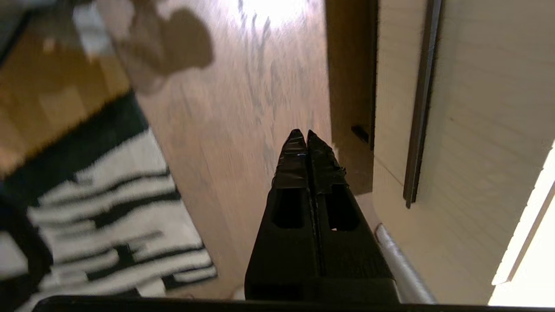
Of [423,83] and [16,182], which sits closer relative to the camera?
[423,83]

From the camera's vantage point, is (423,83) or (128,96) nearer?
(423,83)

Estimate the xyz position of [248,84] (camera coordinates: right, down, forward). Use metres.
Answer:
(-0.064, -0.148, 0.570)

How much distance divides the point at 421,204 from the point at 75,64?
2.018 feet

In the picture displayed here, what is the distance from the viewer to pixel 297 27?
538 millimetres

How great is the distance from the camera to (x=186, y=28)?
494mm

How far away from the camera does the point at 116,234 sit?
2.213ft

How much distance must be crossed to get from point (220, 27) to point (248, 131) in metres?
0.22

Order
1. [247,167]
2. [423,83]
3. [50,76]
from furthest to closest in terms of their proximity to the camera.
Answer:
[247,167] → [50,76] → [423,83]

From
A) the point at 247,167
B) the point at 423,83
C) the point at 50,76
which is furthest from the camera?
the point at 247,167

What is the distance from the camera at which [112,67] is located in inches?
19.59

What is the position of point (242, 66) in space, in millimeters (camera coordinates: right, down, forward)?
(-74, -178, 549)

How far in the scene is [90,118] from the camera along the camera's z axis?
53.1cm

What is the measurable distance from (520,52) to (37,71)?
661mm

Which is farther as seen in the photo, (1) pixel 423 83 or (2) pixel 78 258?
(2) pixel 78 258

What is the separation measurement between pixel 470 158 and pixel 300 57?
37.2cm

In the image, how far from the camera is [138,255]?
0.72 m

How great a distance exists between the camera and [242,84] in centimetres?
56.7

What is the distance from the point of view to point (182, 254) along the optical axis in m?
0.75

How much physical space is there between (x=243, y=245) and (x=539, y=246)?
0.64 m

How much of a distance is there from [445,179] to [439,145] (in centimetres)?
4.4

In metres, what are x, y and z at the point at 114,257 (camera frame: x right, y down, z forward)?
(-0.420, 0.253, 0.707)

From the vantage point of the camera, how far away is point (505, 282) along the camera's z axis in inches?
12.54
